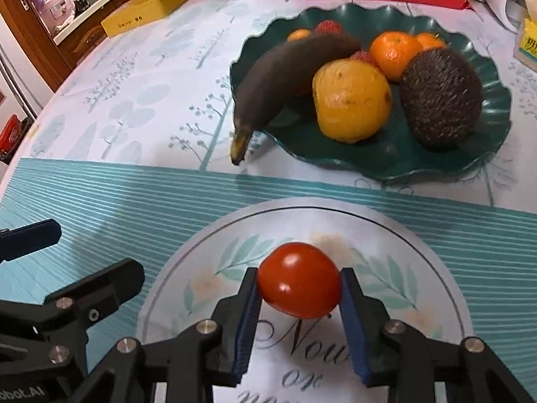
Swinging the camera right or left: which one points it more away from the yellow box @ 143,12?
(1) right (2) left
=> (1)
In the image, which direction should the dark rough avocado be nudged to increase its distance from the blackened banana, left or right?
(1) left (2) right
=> (2)
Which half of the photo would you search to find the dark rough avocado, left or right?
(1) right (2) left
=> (1)
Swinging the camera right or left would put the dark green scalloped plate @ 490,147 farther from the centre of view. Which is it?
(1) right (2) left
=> (2)
